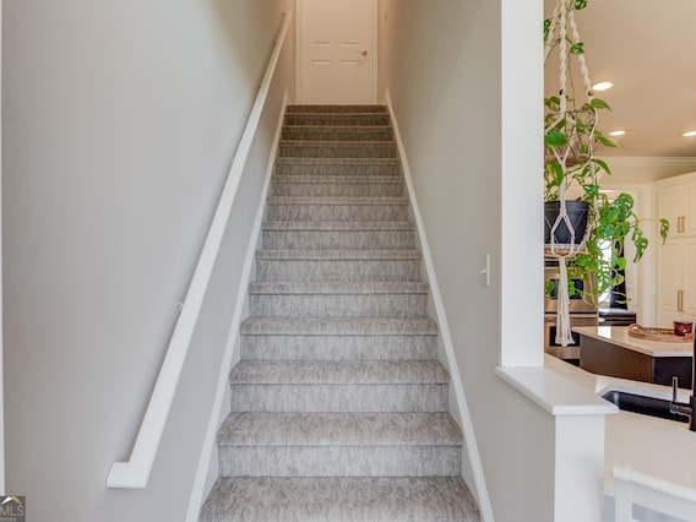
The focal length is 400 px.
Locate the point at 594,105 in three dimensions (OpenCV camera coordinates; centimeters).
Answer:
(76, -48, 126)

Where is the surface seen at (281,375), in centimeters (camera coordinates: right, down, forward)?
(-32, 55, 193)

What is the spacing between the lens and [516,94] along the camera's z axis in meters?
1.31

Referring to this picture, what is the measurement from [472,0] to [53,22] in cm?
146

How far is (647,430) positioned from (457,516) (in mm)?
712

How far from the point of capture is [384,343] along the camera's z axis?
2.16 metres

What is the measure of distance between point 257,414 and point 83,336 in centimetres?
121

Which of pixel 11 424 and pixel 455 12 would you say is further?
pixel 455 12

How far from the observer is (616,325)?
498cm

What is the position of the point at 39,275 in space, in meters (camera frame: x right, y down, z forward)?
(-0.55, 0.03, 0.71)

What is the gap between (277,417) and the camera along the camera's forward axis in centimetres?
187

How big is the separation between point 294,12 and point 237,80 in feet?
11.1

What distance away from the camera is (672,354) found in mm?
2527

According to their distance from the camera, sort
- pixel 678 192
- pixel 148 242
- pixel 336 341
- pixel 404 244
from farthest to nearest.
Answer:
1. pixel 678 192
2. pixel 404 244
3. pixel 336 341
4. pixel 148 242

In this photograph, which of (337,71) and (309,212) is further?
(337,71)

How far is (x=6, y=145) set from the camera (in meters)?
0.63

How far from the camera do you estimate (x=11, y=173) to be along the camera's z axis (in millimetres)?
642

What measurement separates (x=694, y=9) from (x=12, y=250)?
3.10m

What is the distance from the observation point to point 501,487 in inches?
52.9

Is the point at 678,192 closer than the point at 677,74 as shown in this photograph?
No

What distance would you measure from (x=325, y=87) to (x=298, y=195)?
2.59 meters

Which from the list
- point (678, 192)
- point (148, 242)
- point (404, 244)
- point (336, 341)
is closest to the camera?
point (148, 242)

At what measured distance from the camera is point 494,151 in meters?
1.37
